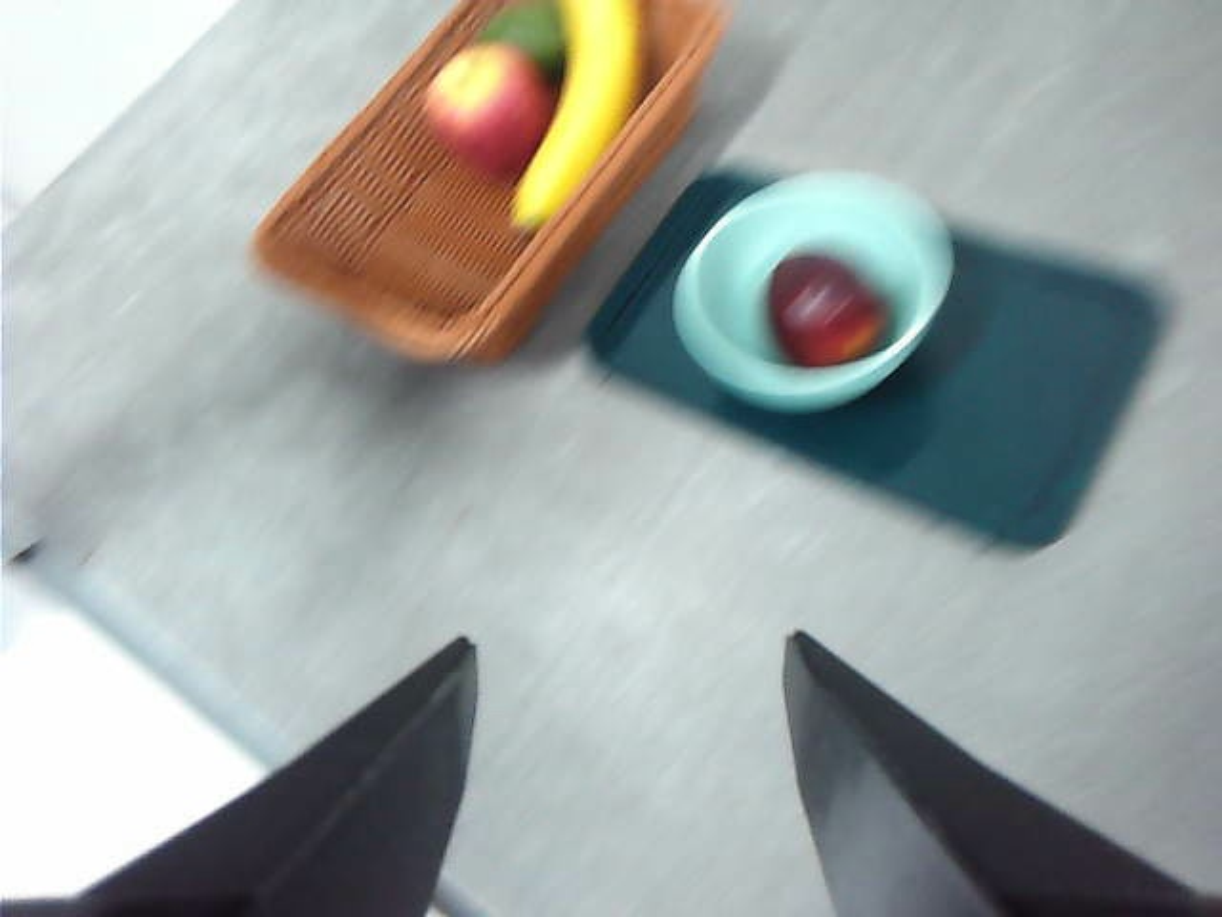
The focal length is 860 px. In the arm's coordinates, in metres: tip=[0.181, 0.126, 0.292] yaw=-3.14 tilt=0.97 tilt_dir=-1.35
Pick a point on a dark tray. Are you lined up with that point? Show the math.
Dark tray: at (986, 430)
Where the gripper would land if it went straight down: (821, 882)
Gap right in the picture ≈ 0.099 m
Gap up in the picture ≈ 0.190 m
Picture right, in the arm's axes = (cos(yaw), sin(yaw)) = (cos(-3.14), sin(-3.14)) = (-1.000, -0.002)
Picture up, in the arm's axes = (-sin(yaw), cos(yaw)) = (0.002, -1.000)
Move = gap right × picture right + gap up × picture up = 0.099 × (-1.000, -0.002) + 0.190 × (0.002, -1.000) = (-0.099, -0.190) m
Goal = tip + move = (0.181, 0.126) + (-0.099, -0.190) = (0.082, -0.064) m
Distance to move = √((-0.099)² + (-0.190)²) = 0.214 m
Lined up (within 0.02 m)? 0.214 ≥ 0.02, so no
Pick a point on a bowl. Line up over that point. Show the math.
Bowl: at (854, 218)
Where the gripper would land if it went straight down: (821, 882)
Gap right in the picture ≈ 0.054 m
Gap up in the picture ≈ 0.290 m
Picture right, in the arm's axes = (cos(yaw), sin(yaw)) = (cos(-3.14), sin(-3.14)) = (-1.000, -0.002)
Picture up, in the arm's axes = (-sin(yaw), cos(yaw)) = (0.002, -1.000)
Move = gap right × picture right + gap up × picture up = 0.054 × (-1.000, -0.002) + 0.290 × (0.002, -1.000) = (-0.053, -0.290) m
Goal = tip + move = (0.181, 0.126) + (-0.053, -0.290) = (0.128, -0.164) m
Distance to move = √((-0.053)² + (-0.290)²) = 0.295 m
Already lined up (within 0.02 m)? 0.295 ≥ 0.02, so no
